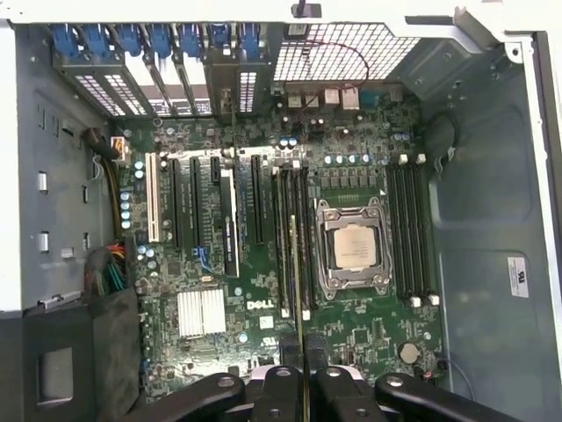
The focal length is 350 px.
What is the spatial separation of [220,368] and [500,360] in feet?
0.817

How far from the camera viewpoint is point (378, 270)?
14.14 inches

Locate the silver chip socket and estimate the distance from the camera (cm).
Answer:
(353,247), 35.7 cm

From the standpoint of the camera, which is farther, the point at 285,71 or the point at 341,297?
the point at 341,297

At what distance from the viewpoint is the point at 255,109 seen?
34.7 cm

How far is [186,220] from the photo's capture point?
13.67 inches

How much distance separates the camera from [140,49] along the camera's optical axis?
0.236m

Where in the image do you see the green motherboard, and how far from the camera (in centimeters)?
(360, 321), 36.0 centimeters

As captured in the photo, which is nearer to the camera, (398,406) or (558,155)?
(398,406)

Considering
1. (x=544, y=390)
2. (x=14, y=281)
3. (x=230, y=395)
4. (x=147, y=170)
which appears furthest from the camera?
(x=147, y=170)

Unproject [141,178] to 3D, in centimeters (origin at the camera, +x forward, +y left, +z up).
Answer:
(34.1, 13.5, 3.7)

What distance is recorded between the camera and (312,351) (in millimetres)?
142

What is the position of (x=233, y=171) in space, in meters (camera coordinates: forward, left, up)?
(0.293, 0.039, 0.037)

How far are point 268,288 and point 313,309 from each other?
0.049 meters

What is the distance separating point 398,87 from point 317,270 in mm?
206

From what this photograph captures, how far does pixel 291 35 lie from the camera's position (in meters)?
0.236

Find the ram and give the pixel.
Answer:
(296, 265)

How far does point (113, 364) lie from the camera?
9.85 inches

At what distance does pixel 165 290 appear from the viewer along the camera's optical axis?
338 mm

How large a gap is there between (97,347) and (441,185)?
0.343 metres
